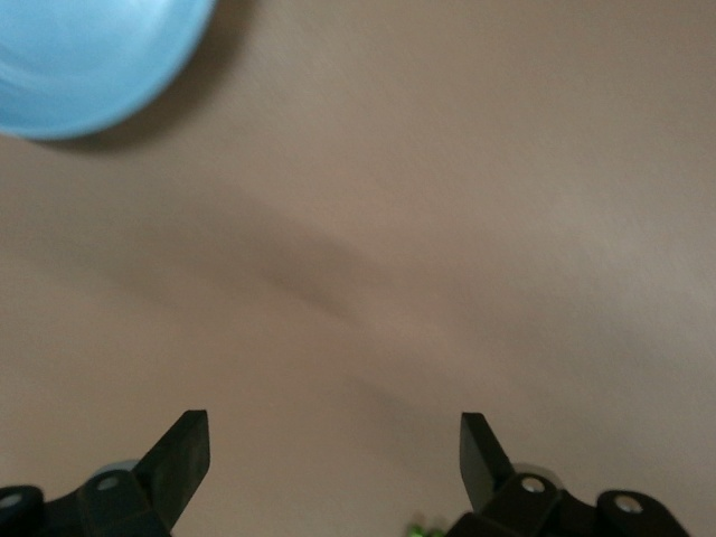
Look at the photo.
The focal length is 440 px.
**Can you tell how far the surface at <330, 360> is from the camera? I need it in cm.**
Around 25.4 centimeters

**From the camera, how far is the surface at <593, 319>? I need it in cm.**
Around 23.6 centimeters

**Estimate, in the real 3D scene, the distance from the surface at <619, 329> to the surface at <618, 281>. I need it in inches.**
Around 1.1 inches

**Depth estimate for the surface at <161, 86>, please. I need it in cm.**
Around 20.3 centimeters

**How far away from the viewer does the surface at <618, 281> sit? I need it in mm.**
Around 230 millimeters

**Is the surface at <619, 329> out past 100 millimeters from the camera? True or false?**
True

